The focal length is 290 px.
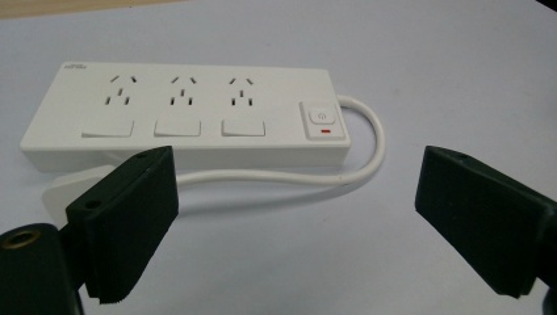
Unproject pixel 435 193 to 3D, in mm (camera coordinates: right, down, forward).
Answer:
(50, 11, 90)

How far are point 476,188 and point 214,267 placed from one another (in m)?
0.139

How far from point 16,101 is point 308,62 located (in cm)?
25.2

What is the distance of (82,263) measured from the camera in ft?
0.205

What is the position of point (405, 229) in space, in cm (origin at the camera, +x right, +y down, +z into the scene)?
(8.7, 4.9, 19.5)

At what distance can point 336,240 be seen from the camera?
0.605 feet

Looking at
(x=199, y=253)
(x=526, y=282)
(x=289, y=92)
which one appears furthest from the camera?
(x=289, y=92)

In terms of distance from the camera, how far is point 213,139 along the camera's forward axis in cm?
19.1

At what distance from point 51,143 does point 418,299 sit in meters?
0.243

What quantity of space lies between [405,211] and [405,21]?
0.929ft

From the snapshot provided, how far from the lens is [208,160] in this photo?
0.196 metres

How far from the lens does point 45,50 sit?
259mm

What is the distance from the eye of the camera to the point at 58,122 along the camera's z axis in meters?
0.184

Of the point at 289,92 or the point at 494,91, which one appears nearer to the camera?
the point at 289,92

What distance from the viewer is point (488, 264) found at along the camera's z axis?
73 millimetres

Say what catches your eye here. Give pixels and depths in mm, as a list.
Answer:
- white power strip (183, 112): 202 mm
- white plug (65, 190): 146 mm

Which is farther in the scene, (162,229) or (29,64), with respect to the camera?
(29,64)

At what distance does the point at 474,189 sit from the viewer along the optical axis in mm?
77
